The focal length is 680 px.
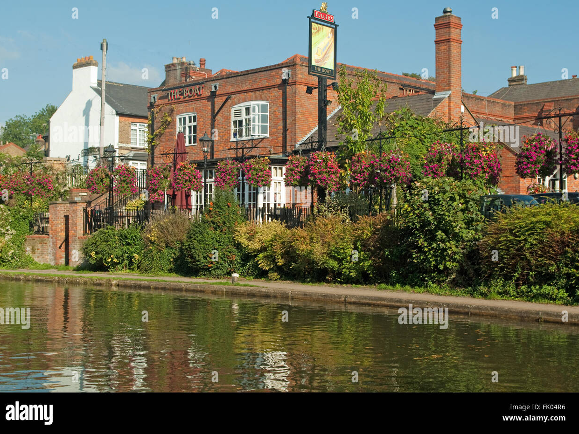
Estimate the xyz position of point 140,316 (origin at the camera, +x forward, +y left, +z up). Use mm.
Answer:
(14208, 3146, -2104)

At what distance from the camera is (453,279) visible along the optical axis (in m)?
17.8

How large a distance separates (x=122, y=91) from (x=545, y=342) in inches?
1972

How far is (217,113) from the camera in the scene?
36.0 meters

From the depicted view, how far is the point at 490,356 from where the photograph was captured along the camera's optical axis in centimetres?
981

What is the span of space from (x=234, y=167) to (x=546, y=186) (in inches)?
554

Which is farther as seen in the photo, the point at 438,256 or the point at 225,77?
the point at 225,77

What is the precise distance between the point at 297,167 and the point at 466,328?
1154cm

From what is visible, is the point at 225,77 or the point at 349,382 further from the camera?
the point at 225,77

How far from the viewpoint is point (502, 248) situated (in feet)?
54.4

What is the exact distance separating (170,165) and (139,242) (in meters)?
5.67

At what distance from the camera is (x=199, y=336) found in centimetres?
1148

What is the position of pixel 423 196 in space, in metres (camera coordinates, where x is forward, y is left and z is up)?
(18.18, -3.61, 0.54)

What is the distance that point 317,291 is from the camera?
1816 cm

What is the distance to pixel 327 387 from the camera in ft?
25.5

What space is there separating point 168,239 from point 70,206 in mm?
6482

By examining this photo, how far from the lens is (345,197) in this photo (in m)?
23.2

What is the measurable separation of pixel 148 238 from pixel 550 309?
15.8m

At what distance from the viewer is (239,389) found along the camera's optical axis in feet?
25.1

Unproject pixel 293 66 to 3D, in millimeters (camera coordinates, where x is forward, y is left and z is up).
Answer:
(32720, -203, 7303)

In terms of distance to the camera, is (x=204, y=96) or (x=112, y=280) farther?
(x=204, y=96)
